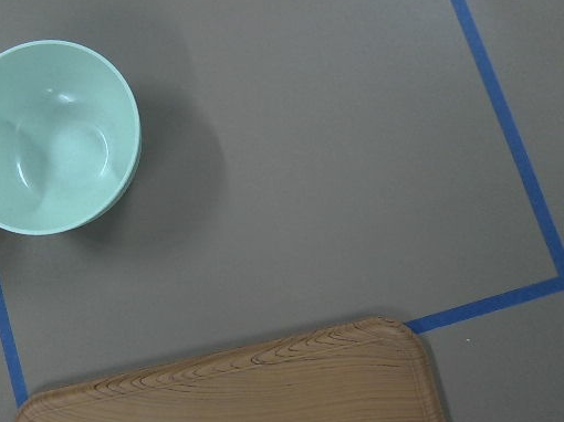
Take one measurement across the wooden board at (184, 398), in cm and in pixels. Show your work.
Real size ≈ 28.7 cm
Endpoints: (30, 398), (440, 398)
Size in pixels = 440 − 30 = 410 px
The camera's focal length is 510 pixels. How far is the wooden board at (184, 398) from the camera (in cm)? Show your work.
Distance from the camera = focal length × real size ÷ size in pixels = 510 × 28.7 ÷ 410 = 35.7 cm
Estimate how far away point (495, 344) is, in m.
0.356
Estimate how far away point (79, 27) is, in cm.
41.6
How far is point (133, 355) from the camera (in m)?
0.378
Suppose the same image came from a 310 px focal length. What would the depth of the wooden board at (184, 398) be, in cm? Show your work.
Distance from the camera = focal length × real size ÷ size in pixels = 310 × 28.7 ÷ 410 = 21.7 cm
